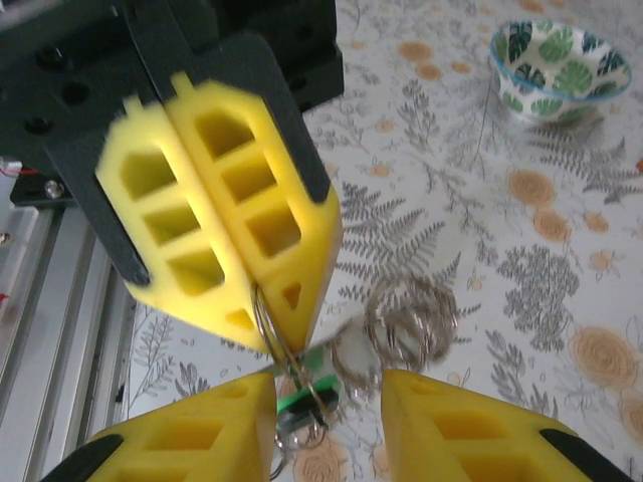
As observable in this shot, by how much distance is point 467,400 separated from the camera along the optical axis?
0.239 ft

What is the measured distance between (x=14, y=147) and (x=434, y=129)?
34.3 centimetres

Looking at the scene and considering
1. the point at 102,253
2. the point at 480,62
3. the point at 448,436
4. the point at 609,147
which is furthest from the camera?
the point at 480,62

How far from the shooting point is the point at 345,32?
46.5 cm

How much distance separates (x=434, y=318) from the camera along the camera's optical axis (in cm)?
26.6

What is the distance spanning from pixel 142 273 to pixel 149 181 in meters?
0.02

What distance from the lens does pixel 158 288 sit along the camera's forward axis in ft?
0.28

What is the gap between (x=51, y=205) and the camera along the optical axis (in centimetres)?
30.6

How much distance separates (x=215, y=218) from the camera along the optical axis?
0.08 metres

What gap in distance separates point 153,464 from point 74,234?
0.972 feet

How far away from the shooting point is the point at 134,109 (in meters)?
0.08

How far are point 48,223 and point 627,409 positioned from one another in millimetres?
425

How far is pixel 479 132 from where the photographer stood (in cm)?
37.5

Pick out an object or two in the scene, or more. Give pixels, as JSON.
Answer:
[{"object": "green key", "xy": [299, 404]}]

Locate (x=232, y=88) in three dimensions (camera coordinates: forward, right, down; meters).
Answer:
(0.083, -0.019, -0.032)

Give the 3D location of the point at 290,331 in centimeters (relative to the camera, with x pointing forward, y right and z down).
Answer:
(9.0, -0.8, 2.1)

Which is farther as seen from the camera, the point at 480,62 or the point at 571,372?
the point at 480,62

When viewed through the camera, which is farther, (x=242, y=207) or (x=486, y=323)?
(x=486, y=323)
